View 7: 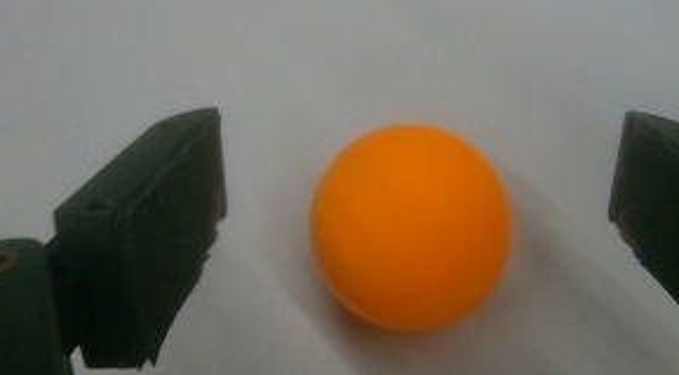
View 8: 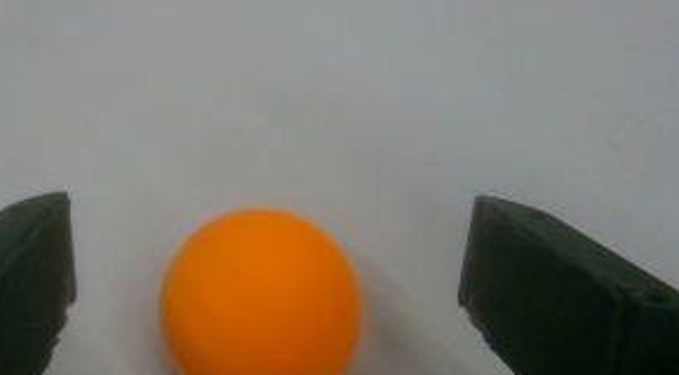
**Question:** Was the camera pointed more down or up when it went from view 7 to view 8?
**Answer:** up

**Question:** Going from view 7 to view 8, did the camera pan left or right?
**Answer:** right

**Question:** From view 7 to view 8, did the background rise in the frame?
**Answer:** no

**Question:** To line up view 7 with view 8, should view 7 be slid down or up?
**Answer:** down

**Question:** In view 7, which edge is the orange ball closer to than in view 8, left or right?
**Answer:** right

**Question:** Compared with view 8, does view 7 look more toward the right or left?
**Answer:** left

